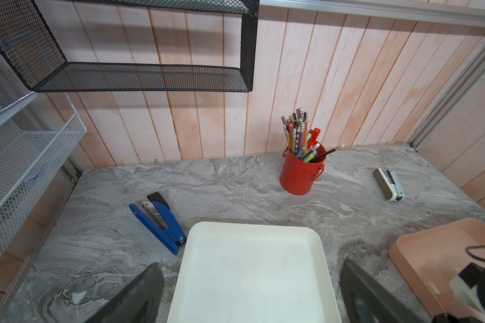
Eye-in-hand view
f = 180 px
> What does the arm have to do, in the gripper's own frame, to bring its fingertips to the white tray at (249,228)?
Left 4 mm, down 200 mm and forward 226 mm
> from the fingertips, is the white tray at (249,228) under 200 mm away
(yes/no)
No
